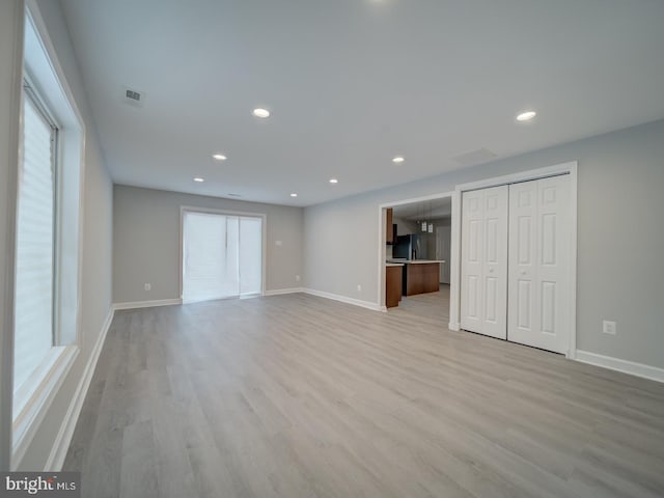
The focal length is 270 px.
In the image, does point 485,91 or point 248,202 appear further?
point 248,202

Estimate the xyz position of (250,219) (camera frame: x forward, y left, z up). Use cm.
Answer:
(702, 216, 78)

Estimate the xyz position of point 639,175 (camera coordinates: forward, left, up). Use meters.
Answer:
(2.65, -3.07, 0.73)

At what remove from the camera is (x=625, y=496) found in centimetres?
134

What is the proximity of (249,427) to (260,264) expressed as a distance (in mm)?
5507

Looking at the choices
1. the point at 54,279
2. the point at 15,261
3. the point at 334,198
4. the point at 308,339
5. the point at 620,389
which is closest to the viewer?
the point at 15,261

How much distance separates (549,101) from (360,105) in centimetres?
157

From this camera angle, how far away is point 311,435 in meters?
1.75

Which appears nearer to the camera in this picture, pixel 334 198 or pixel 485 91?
pixel 485 91

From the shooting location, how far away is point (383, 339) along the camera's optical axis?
12.0 ft

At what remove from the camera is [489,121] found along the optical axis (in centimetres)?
257

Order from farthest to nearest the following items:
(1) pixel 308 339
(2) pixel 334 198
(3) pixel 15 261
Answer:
(2) pixel 334 198
(1) pixel 308 339
(3) pixel 15 261

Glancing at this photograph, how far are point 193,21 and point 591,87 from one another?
2.83m

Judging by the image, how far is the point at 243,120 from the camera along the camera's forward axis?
8.57ft

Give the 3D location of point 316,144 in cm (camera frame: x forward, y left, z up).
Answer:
(318, 18, 125)

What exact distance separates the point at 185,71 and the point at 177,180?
136 inches

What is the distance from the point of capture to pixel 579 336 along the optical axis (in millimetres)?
2986

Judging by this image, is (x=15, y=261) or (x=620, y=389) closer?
(x=15, y=261)

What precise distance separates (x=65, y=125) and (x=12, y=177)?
145 centimetres

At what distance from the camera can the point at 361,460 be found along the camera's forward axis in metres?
1.54

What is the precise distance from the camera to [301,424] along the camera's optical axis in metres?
1.86

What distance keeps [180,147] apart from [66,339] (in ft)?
7.85

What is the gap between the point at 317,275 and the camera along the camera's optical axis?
23.4ft
